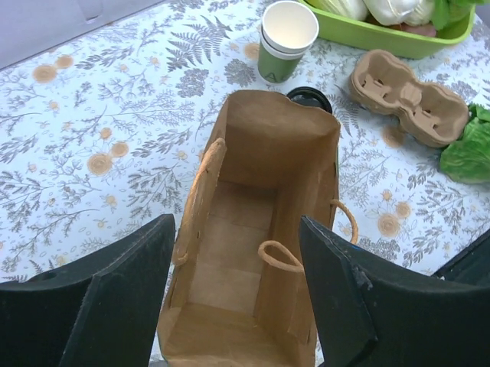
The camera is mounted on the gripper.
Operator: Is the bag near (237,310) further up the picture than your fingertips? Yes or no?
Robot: No.
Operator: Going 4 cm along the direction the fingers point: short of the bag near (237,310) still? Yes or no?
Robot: Yes.
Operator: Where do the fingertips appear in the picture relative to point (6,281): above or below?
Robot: Above.
